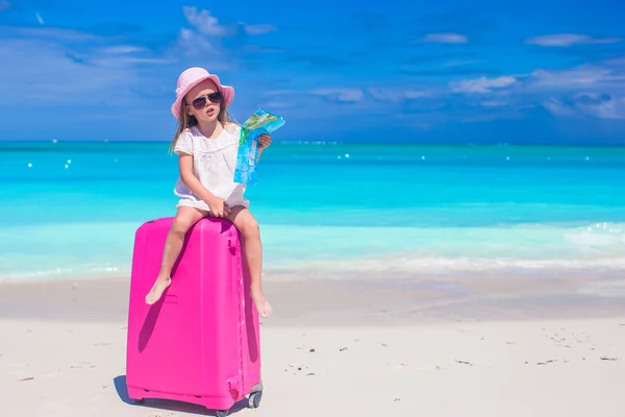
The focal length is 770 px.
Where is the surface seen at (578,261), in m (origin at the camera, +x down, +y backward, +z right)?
(0.58, -8.55, 2.94)

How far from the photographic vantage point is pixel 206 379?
343cm

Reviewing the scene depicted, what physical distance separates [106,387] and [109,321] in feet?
5.16

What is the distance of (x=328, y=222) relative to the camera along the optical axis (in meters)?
13.8

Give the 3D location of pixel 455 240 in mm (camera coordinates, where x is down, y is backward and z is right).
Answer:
(444, -10828, 2002)

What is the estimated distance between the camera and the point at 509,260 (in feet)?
28.5

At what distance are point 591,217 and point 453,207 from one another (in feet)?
10.1

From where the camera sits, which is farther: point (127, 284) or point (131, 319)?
point (127, 284)

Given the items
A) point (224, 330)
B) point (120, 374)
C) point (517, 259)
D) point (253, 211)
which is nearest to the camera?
point (224, 330)

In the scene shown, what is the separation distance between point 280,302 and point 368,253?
127 inches

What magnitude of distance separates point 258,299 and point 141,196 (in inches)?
673

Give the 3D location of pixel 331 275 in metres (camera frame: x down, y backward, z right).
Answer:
(0.65, -7.54, 0.19)

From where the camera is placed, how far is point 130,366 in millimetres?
3607

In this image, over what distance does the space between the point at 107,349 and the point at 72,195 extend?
16280 mm

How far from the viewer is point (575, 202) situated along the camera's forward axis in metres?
19.0

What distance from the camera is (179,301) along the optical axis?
344 centimetres

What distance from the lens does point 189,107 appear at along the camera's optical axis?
3.57 metres

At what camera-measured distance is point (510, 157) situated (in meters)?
60.1

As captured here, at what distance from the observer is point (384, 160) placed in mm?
55281

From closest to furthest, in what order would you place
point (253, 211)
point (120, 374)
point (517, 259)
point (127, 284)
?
point (120, 374), point (127, 284), point (517, 259), point (253, 211)

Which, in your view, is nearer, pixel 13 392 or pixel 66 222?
pixel 13 392

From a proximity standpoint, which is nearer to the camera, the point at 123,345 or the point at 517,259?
the point at 123,345

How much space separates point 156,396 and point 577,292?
4318mm
